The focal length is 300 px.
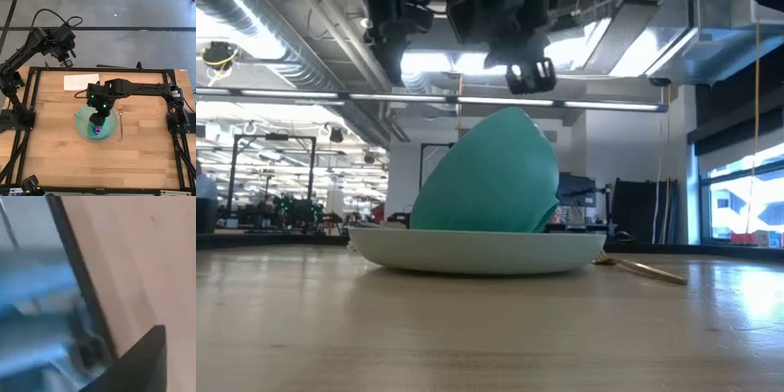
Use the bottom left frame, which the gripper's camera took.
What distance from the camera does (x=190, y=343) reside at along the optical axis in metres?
0.335

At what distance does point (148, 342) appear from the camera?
0.087m

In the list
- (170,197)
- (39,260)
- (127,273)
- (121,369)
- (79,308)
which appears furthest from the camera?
(39,260)

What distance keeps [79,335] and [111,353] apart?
0.053 m

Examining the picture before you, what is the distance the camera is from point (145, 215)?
13.68 inches

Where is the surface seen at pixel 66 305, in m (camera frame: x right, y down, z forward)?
(-0.045, 0.017, 0.489)

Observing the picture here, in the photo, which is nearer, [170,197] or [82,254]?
[170,197]

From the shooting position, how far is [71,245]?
1.533ft

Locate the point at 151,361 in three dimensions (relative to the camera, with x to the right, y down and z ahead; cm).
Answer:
(1.3, 1.7, 7.5)

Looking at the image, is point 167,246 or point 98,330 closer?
point 167,246

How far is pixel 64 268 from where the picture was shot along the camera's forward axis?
486mm

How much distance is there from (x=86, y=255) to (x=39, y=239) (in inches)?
4.21

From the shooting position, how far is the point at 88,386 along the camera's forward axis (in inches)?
2.62

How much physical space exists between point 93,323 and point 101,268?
80 mm

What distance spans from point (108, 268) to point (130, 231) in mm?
69

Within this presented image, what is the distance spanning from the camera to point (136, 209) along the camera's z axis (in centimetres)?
35.7

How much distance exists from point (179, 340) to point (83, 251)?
0.637 feet

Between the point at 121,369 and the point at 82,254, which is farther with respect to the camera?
the point at 82,254

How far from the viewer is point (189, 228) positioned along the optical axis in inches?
11.99

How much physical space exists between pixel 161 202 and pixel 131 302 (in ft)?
0.443

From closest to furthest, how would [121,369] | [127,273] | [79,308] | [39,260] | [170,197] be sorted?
[121,369] < [170,197] < [127,273] < [79,308] < [39,260]

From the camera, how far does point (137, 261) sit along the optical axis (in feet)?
1.226

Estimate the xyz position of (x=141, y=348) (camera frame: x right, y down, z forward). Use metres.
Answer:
(0.012, 0.015, 0.083)
